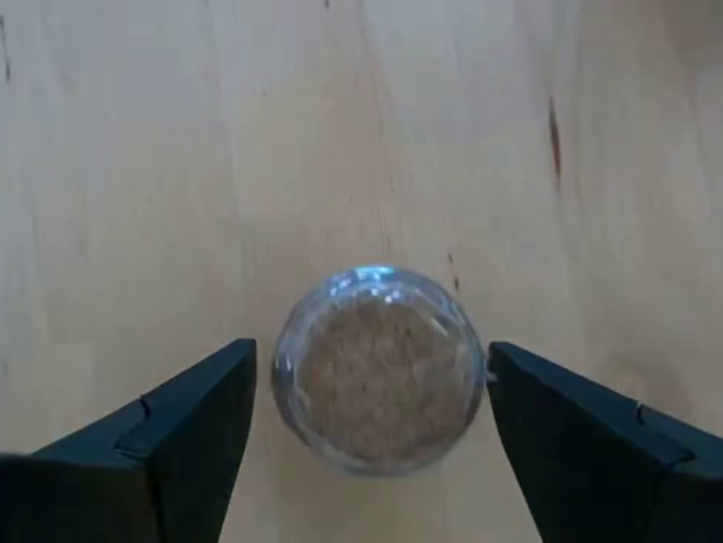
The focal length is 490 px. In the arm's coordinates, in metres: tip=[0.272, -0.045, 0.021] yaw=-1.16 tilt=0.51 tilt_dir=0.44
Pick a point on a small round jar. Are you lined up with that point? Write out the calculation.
Small round jar: pixel (378, 356)
Spot straight below the gripper: (370, 361)
Error right in the image ≈ 0.000 m
Error up in the image ≈ 0.001 m
Image right, in the arm's axes = (cos(yaw), sin(yaw)) = (cos(-1.16), sin(-1.16)) = (0.399, -0.917)
Image up, in the arm's axes = (-sin(yaw), cos(yaw)) = (0.917, 0.399)
Move = error right · image right + error up · image up = 0.000 · (0.399, -0.917) + 0.001 · (0.917, 0.399) = (0.001, 0.000) m
Goal = tip + move = (0.272, -0.045) + (0.001, 0.000) = (0.273, -0.045) m
Length of the move = √(0.001² + 0.000²) = 0.001 m
Lined up (within 0.02 m)? 0.001 < 0.02, so yes
